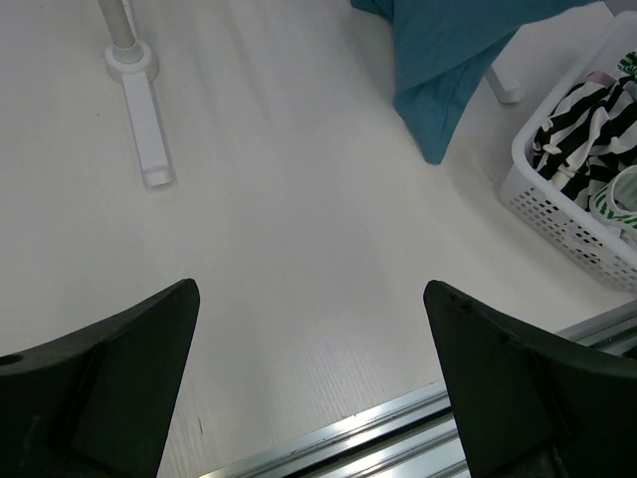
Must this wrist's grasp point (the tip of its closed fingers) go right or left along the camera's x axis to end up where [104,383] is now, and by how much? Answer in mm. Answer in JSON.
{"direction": "left", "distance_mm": 45}

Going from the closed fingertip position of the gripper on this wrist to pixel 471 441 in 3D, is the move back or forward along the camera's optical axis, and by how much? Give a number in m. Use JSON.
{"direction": "back", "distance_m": 0.039}

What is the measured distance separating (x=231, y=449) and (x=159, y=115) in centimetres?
39.3

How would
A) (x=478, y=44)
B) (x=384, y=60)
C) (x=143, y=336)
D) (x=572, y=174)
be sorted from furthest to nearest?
(x=384, y=60) → (x=572, y=174) → (x=478, y=44) → (x=143, y=336)

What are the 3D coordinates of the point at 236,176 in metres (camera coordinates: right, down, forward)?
(-0.101, -0.080, 0.469)

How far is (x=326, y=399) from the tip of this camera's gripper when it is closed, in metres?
0.286

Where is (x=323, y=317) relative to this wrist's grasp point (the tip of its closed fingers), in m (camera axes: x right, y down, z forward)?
(0.006, 0.062, 0.276)

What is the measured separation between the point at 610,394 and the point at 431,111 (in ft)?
1.610

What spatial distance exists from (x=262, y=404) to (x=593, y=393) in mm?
367

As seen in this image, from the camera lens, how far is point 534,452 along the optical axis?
79 mm

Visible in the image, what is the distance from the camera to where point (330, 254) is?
45.1 cm

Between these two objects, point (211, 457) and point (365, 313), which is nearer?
point (211, 457)

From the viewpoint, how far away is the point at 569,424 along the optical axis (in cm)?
6.8

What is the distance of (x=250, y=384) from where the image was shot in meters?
0.392

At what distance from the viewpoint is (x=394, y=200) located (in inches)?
19.19

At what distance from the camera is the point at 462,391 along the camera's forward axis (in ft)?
0.384

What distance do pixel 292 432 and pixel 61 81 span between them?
501 mm

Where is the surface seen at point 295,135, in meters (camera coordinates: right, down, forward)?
(-0.032, -0.138, 0.500)

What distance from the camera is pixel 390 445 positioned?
0.391m

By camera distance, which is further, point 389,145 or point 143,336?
point 389,145

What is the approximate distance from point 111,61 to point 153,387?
49.3 cm

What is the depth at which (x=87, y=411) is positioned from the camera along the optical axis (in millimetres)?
78

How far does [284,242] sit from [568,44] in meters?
0.590

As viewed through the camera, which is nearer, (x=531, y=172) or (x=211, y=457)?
(x=211, y=457)

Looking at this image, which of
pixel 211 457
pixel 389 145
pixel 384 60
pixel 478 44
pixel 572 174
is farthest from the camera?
pixel 384 60

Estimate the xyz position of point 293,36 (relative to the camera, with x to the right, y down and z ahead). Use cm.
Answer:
(-3.9, -29.9, 55.8)

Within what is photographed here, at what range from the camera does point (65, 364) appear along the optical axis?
73 millimetres
